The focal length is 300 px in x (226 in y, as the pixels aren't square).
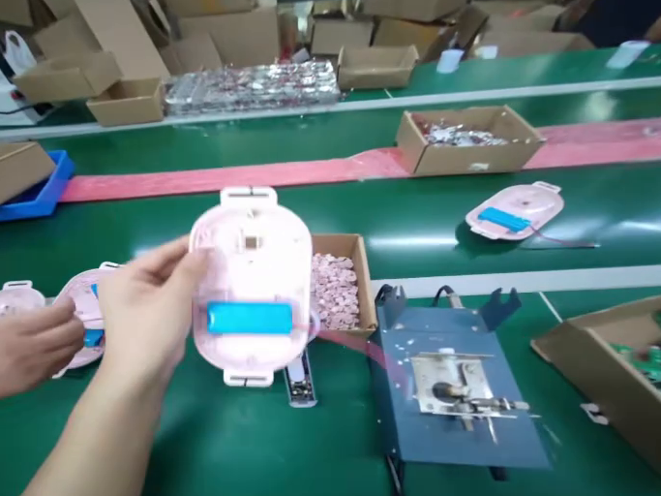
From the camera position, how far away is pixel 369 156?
0.695 meters

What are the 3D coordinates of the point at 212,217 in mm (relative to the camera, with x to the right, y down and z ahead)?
(-88, -31, 221)

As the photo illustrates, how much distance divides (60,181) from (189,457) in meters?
0.695

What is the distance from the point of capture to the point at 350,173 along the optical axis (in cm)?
65.7

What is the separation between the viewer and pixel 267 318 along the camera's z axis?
8.85 inches

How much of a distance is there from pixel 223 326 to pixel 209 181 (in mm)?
489

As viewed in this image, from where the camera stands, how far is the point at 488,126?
2.469 ft

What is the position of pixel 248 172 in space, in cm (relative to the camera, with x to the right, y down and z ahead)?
(-16.6, -19.8, 62.0)

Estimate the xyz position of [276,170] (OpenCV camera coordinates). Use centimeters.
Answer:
(-11.3, -20.1, 63.6)

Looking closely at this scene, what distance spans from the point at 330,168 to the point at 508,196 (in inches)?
12.53

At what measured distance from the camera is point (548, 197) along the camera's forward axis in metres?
0.602

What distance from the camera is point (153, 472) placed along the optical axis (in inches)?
10.12

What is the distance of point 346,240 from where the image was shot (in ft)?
1.490

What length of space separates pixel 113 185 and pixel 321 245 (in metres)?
0.468

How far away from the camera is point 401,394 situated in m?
0.270

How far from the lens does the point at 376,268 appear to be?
155.7cm
